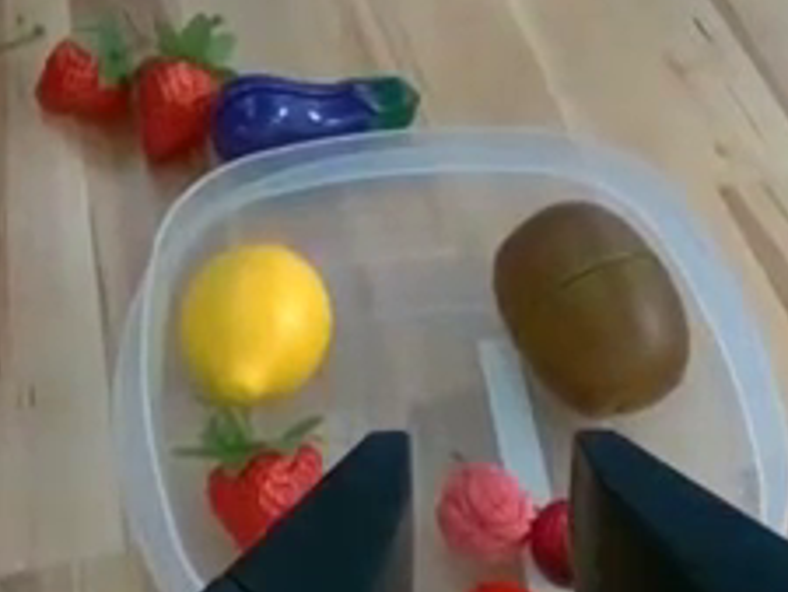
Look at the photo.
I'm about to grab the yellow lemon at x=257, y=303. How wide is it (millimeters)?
44 mm.
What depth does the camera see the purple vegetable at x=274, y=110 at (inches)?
15.4 in.
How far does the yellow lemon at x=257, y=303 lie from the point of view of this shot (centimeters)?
32.7 cm.
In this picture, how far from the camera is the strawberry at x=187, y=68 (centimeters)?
40.0 cm.
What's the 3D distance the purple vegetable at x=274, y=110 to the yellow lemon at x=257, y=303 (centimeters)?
9.2 cm.
